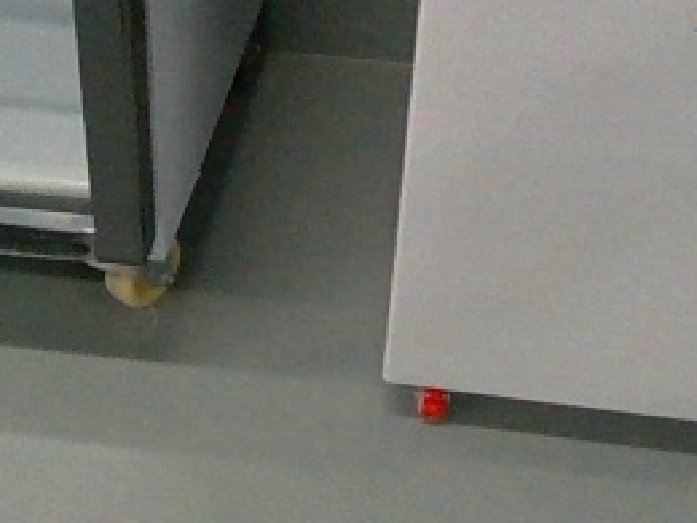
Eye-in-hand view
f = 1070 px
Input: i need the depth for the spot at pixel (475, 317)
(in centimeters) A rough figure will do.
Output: Its depth is about 69 centimeters.
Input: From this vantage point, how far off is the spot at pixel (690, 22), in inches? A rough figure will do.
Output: About 22 inches.
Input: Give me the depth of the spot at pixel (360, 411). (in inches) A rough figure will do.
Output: I'd say 31 inches.
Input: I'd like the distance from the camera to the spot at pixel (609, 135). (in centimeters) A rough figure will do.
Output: I'd estimate 59 centimeters.
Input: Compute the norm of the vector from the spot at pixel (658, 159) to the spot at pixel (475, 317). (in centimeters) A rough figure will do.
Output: 16 centimeters or so.
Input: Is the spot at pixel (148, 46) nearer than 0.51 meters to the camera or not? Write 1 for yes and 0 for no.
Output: 0
